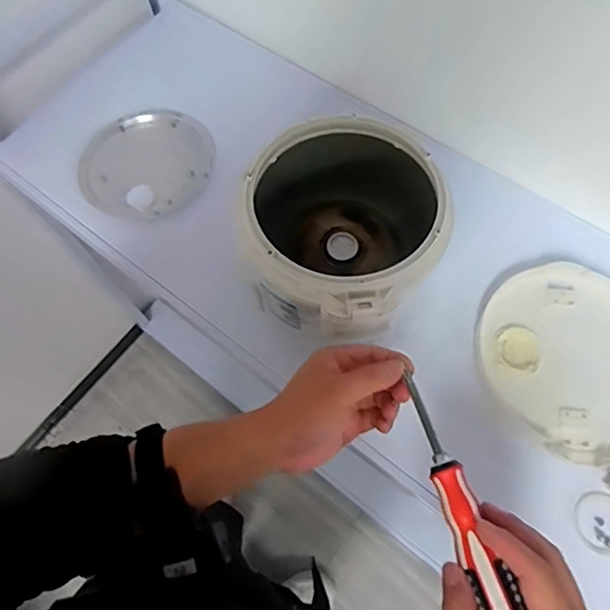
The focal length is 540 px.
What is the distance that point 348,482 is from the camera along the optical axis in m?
1.478

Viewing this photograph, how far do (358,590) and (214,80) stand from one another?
120.9cm

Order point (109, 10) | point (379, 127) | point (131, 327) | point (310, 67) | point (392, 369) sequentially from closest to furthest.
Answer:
point (392, 369), point (379, 127), point (109, 10), point (310, 67), point (131, 327)

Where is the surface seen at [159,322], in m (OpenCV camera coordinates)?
(-0.404, 0.044, 1.516)

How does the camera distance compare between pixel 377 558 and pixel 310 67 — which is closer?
pixel 310 67

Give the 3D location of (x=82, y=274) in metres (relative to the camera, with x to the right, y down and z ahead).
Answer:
(-0.451, -0.065, 1.096)

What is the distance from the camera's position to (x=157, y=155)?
75.6 cm

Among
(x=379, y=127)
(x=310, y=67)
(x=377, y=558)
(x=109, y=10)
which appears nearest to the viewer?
(x=379, y=127)

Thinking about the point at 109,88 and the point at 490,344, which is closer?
the point at 490,344

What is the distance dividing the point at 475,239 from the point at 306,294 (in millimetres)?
304

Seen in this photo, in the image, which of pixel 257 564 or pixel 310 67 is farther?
pixel 257 564

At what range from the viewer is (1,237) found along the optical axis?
86.1 cm

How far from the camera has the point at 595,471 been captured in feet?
1.900

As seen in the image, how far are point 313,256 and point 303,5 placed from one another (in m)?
0.559

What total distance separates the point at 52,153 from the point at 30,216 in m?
0.110

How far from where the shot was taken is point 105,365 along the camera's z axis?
1622 mm

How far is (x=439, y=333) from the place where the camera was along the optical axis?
62.4 cm

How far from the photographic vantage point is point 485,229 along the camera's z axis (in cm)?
68.4

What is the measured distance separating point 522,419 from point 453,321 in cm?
12.6

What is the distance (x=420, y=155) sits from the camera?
514mm

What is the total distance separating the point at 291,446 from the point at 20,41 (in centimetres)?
71.7

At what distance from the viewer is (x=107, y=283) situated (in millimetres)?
1212

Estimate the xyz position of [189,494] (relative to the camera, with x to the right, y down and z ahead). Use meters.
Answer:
(-0.086, 0.139, 0.420)
